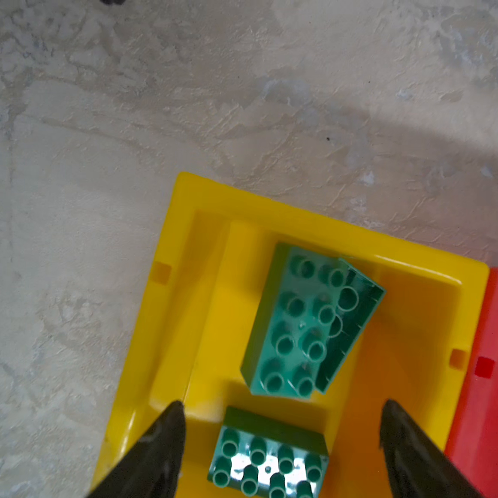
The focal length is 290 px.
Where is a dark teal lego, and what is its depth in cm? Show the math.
Location: (271, 458)
Edges: (216, 444), (324, 477)
Apparent span = √((324 - 216)² + (477 - 444)²) = 113 px
Real span ≈ 6.2 cm
Distance from the camera = focal length × real span / apparent span = 290 × 6.2 / 113 = 15.9 cm
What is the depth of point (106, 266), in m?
0.18
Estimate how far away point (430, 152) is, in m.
0.18
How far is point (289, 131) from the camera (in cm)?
18.1
